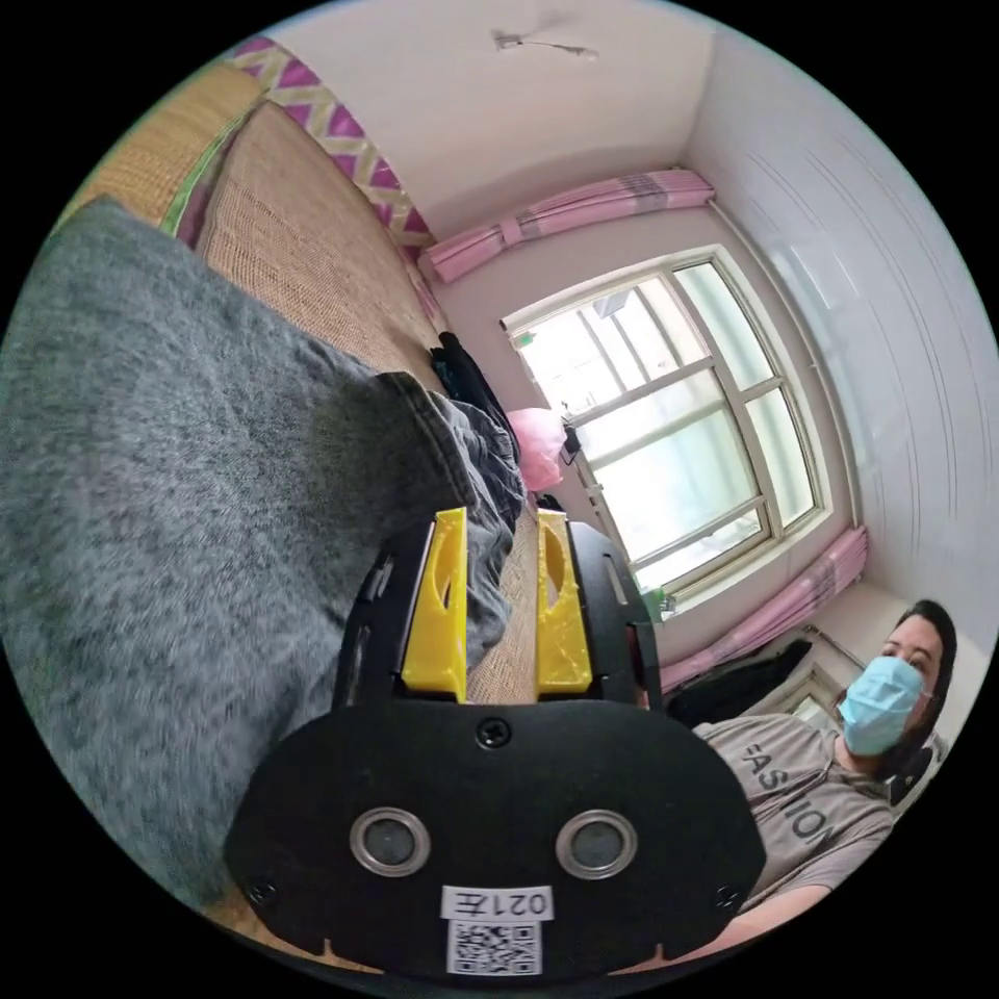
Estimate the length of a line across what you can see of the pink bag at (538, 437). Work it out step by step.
Physical size: about 28.6 cm
Edges: (532, 408), (550, 486)
Size in the image = sqrt((550 - 532)^2 + (486 - 408)^2) = 80 px
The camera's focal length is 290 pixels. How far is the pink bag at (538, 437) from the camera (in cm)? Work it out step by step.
Depth = focal length * physical size / size in the image = 290 * 28.6 / 80 = 103.7 cm
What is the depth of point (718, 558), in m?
1.523
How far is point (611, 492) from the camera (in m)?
1.571
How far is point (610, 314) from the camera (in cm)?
142.3
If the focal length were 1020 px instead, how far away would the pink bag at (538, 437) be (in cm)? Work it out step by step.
Depth = focal length * physical size / size in the image = 1020 * 28.6 / 80 = 364.6 cm
